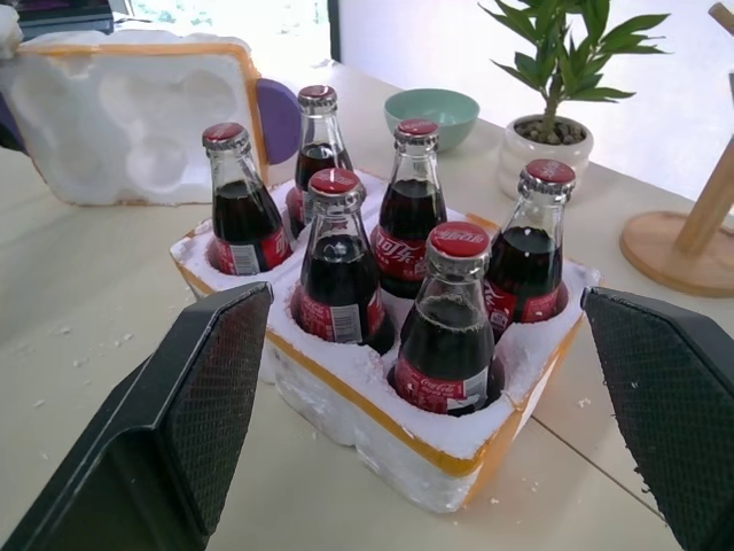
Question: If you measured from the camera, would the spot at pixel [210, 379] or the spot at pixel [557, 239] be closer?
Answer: The spot at pixel [210, 379].

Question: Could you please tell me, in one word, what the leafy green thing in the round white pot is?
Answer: Plant

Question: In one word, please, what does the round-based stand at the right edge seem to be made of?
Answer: Wood

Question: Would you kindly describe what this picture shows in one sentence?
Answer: Two dark gripper fingers are on either side of a white foam box holding six glass bottles of dark soda on a table, with a potted plant and a green bowl behind it.

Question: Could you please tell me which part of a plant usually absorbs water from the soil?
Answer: The roots

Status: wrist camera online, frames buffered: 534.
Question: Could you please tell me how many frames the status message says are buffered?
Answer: 534 frames

